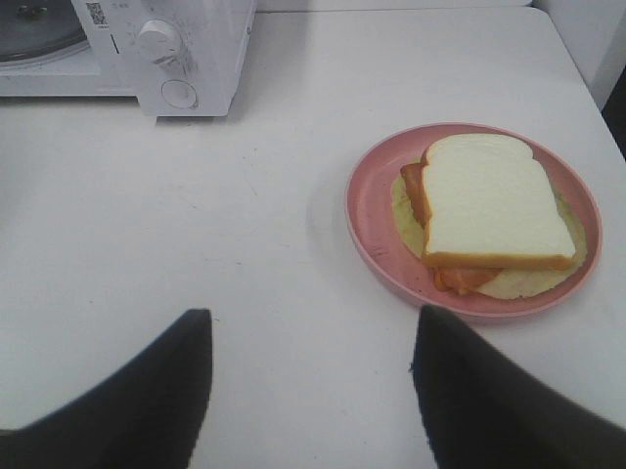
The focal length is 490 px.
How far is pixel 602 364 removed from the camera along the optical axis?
1.164ft

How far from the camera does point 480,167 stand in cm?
40.9

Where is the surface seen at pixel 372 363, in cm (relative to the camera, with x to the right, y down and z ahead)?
(4.4, 11.0, 36.1)

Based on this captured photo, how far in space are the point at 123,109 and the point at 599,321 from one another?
51.8 centimetres

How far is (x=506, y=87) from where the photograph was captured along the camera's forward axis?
1.869ft

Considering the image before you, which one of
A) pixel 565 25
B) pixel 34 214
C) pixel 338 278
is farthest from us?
pixel 565 25

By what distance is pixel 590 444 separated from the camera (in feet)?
0.212

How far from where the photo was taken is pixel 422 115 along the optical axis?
542 mm

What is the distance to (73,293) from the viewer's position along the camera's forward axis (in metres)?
0.411

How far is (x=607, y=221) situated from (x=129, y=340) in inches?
16.46

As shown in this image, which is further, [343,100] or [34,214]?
[343,100]

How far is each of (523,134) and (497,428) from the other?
0.495 meters

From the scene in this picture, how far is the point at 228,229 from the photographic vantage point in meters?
0.448

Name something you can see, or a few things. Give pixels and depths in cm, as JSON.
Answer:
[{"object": "round pink plate", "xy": [377, 230], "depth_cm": 42.8}, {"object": "sandwich", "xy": [494, 205], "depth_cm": 38.3}]

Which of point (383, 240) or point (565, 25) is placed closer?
point (383, 240)

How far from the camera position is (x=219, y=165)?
1.650 feet

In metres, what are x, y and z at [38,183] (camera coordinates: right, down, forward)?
(-0.277, -0.033, 0.497)

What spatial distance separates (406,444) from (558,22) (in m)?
0.570
